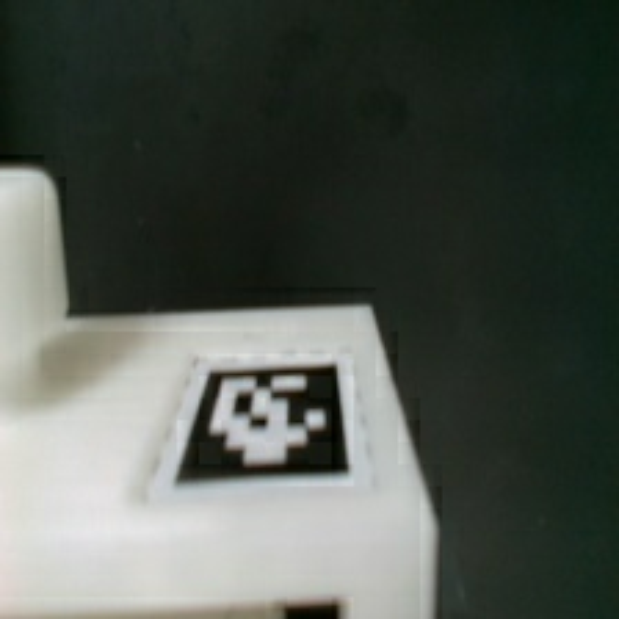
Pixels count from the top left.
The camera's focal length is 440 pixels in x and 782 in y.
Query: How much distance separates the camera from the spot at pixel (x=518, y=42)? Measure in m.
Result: About 0.125 m.
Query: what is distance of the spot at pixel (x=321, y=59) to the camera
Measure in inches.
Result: About 4.9 in from the camera.
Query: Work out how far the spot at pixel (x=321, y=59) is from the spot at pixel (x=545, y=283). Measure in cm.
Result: Just about 7.9 cm.
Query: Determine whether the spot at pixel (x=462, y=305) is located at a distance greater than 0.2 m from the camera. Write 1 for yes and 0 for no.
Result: 0
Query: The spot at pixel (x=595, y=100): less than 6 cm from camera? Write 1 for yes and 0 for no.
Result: 0
